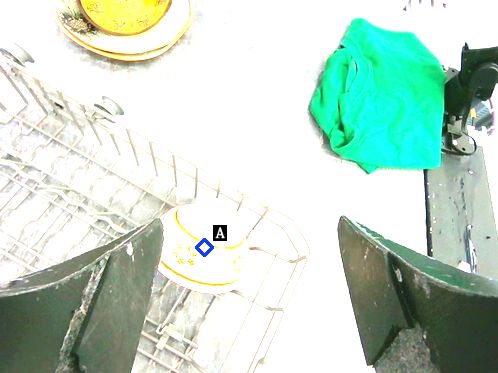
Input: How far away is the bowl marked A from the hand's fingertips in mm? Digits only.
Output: 145
